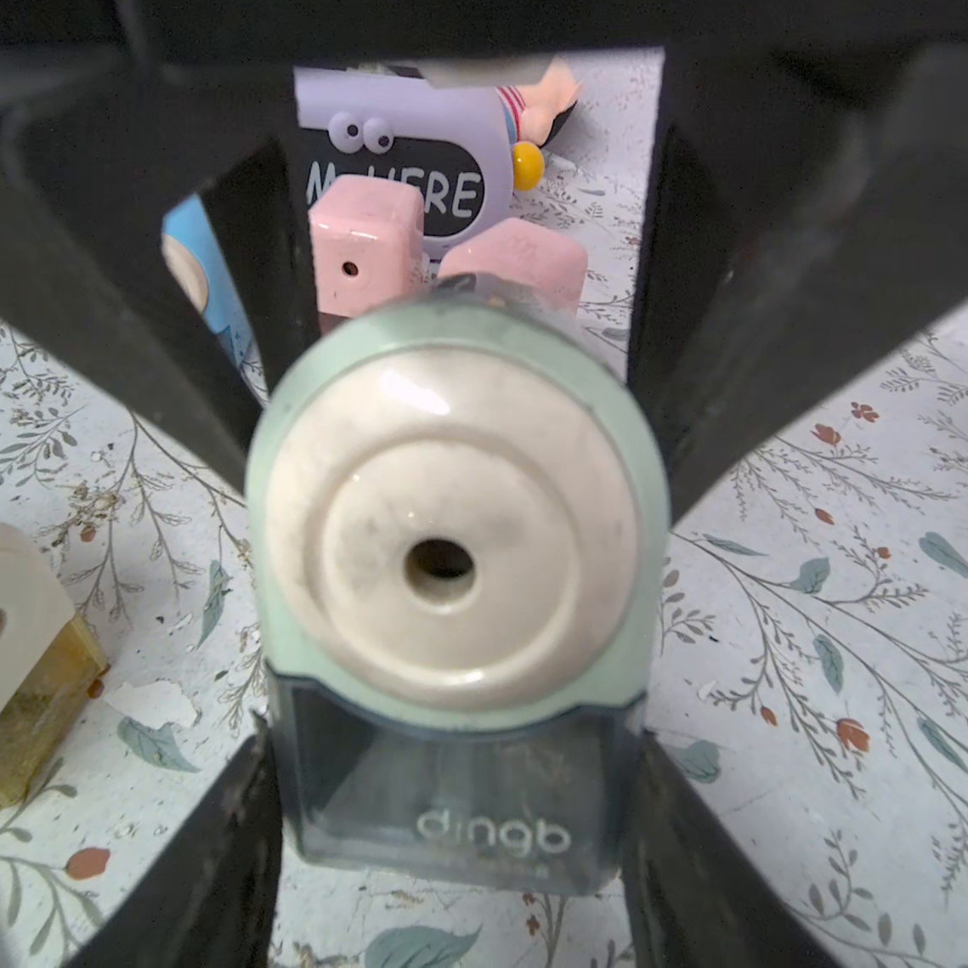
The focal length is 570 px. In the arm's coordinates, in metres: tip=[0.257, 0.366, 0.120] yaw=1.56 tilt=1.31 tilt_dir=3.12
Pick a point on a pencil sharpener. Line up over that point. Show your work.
Pencil sharpener: pixel (450, 523)
Going straight down, the gripper lands at: (454, 774)
Offset right in the picture ≈ -0.004 m
Offset up in the picture ≈ 0.004 m
Picture right, in the arm's axes = (cos(yaw), sin(yaw)) = (cos(1.56), sin(1.56)) = (0.011, 1.000)
Picture up, in the arm's axes = (-sin(yaw), cos(yaw)) = (-1.000, 0.011)
Move = offset right * picture right + offset up * picture up = -0.004 * (0.011, 1.000) + 0.004 * (-1.000, 0.011) = (-0.004, -0.004) m
New position = tip + move = (0.257, 0.366) + (-0.004, -0.004) = (0.253, 0.362) m
Length of the move = sqrt((-0.004)^2 + (-0.004)^2) = 0.006 m
Lined up before moving (within 0.02 m)? 0.006 < 0.02, so yes
